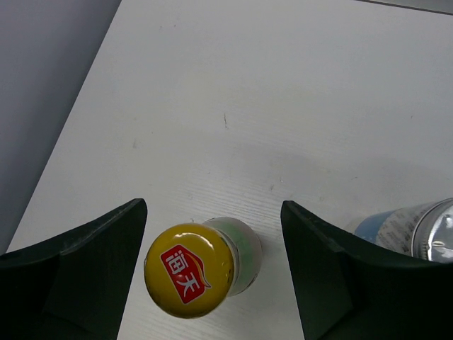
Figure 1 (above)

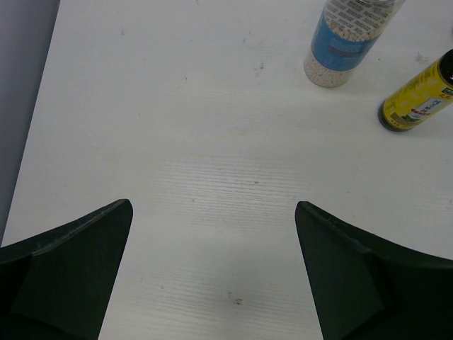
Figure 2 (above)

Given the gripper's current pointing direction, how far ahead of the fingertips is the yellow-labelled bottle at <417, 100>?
About 132 mm.
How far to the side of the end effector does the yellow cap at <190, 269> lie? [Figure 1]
6 mm left.
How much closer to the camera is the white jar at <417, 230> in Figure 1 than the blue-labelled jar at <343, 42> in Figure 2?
114 mm.
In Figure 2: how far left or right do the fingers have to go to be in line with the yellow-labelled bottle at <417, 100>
184 mm right.
